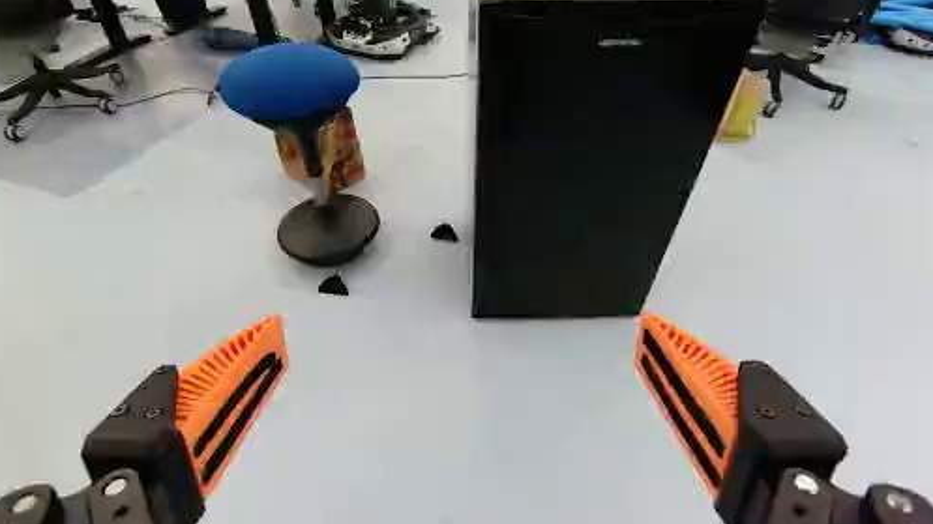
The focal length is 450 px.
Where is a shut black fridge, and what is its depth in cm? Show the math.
Position in the image: (604, 163)
Edges: (474, 123), (717, 125)
Span in pixels = √((717 - 474)² + (125 - 123)²) = 243 px
Real span ≈ 45.4 cm
Depth = focal length · real span / span in pixels = 450 · 45.4 / 243 = 84.1 cm
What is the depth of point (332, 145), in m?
1.534
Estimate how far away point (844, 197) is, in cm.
159.4
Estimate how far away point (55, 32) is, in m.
1.920
